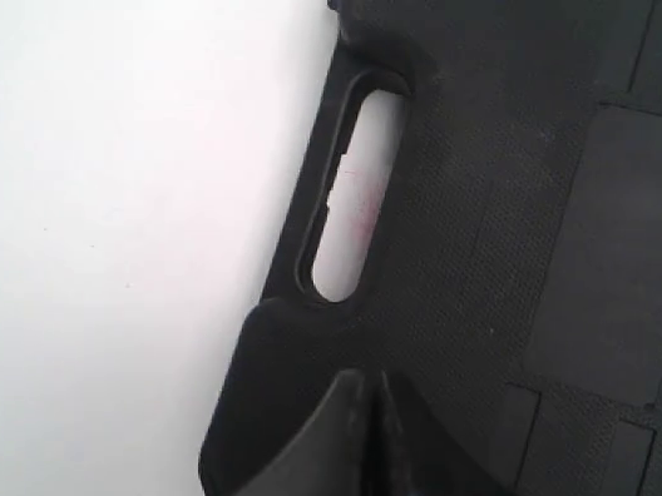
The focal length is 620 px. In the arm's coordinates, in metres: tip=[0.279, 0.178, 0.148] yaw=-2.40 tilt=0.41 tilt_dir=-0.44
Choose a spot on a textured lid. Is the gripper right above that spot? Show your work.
Textured lid: pixel (527, 252)
Where the gripper would land: (409, 374)
Error right in the picture ≈ 0.041 m
Error up in the picture ≈ 0.045 m
Picture right, in the arm's axes = (cos(yaw), sin(yaw)) = (cos(-2.40), sin(-2.40)) = (-0.737, -0.675)
Picture up, in the arm's axes = (-sin(yaw), cos(yaw)) = (0.675, -0.737)
Move = error right * picture right + error up * picture up = 0.041 * (-0.737, -0.675) + 0.045 * (0.675, -0.737) = (0.000, -0.061) m
Target = tip + move = (0.279, 0.178) + (0.000, -0.061) = (0.279, 0.117) m
Distance to move = sqrt(0.000^2 + (-0.061)^2) = 0.061 m
Lined up (within 0.02 m)? 0.061 >= 0.02, so no
